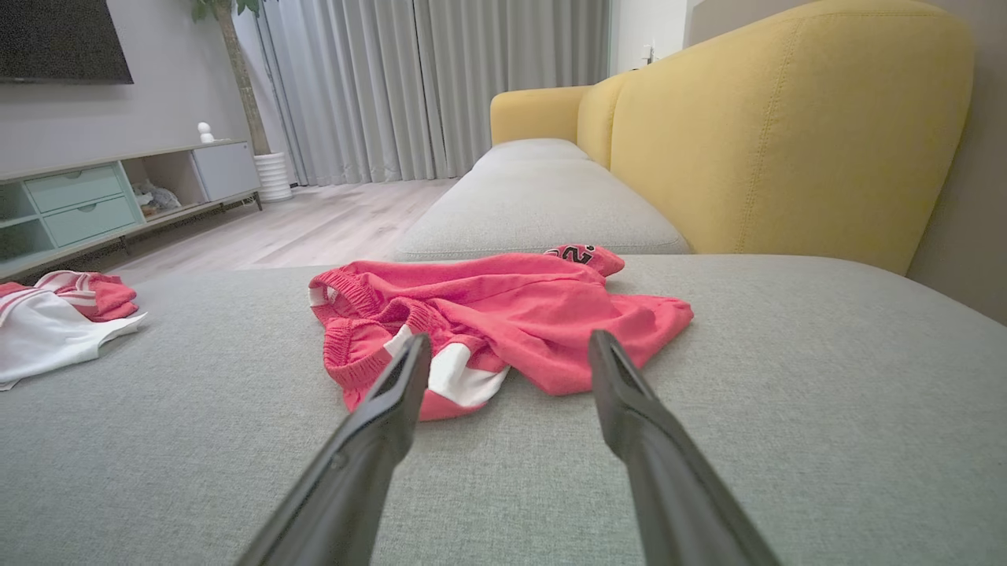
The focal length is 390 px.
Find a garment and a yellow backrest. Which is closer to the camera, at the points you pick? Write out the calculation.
Garment: at (508, 309), depth ≈ 29.2 cm
Yellow backrest: at (788, 126), depth ≈ 53.2 cm
Depths: 29.2 < 53.2
Answer: garment
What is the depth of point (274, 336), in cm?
34.7
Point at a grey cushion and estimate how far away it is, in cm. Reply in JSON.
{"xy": [830, 376], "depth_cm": 26.6}
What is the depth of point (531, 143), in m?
2.372
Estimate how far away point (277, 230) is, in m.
2.335
